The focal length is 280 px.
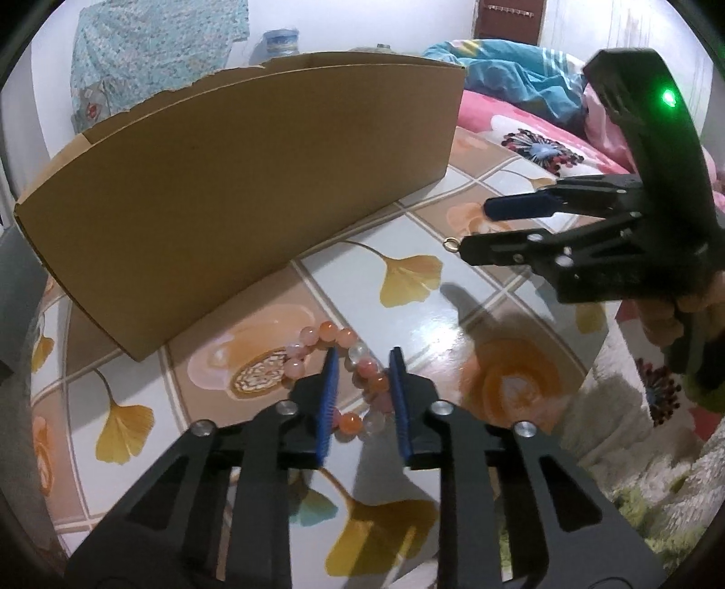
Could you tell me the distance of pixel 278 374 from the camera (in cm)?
12.2

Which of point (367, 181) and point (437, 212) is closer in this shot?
point (367, 181)

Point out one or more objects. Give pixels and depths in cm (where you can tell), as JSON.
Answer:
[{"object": "shaggy rug", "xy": [656, 489]}, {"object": "ring", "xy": [450, 244]}, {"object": "open cardboard box", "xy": [254, 181], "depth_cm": 11.4}, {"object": "leaf-patterned table", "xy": [453, 312], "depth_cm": 14.9}]

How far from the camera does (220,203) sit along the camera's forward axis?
10.8 cm

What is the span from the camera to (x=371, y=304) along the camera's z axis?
0.151 metres

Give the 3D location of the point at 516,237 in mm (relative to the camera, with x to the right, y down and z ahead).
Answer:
(75, -25, 122)

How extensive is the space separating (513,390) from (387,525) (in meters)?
0.087

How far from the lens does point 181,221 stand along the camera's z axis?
3.87 inches

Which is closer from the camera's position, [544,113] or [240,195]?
[240,195]

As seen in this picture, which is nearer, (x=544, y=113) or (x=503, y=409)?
(x=503, y=409)

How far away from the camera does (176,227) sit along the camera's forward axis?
0.098m

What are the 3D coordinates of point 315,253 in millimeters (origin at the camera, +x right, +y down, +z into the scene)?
(-31, -22, 174)

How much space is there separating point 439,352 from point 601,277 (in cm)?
8.5

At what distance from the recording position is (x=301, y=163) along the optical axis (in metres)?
0.127

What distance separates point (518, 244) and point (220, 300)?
161 millimetres

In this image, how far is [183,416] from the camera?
10.3 cm

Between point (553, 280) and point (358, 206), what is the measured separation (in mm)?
131

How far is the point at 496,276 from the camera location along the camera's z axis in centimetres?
16.7
